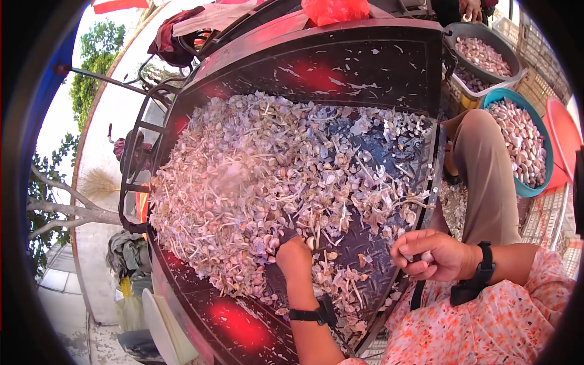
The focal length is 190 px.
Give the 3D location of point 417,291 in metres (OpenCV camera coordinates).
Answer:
(0.233, 0.203, 0.293)

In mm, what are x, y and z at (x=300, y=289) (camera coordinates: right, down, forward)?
(-8, 189, 331)

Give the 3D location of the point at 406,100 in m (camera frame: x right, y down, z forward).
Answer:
(0.209, -0.188, 0.306)

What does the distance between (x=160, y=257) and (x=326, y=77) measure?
734mm

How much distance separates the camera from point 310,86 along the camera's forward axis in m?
0.38

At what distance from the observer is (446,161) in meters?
0.55

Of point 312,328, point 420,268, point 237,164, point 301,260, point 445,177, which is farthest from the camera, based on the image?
point 445,177

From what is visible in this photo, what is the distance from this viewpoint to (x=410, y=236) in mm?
236

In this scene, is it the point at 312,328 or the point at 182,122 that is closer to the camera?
the point at 312,328

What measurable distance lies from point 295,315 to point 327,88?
470 millimetres

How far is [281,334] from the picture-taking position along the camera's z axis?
0.37m

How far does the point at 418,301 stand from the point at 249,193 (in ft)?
1.56

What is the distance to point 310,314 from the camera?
29.7cm

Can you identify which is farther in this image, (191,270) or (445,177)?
(445,177)

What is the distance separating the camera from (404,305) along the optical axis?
1.000 ft

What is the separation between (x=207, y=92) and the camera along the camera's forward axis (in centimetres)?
56.3

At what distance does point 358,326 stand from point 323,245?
218 millimetres

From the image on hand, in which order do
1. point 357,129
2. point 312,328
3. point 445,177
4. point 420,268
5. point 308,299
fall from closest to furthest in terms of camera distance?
point 420,268
point 312,328
point 308,299
point 357,129
point 445,177

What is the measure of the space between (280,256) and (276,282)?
0.16 metres

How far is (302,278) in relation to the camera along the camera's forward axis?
342 mm

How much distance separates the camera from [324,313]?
1.049 feet

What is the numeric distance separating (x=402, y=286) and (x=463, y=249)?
0.20 meters

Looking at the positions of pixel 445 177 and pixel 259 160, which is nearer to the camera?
pixel 259 160
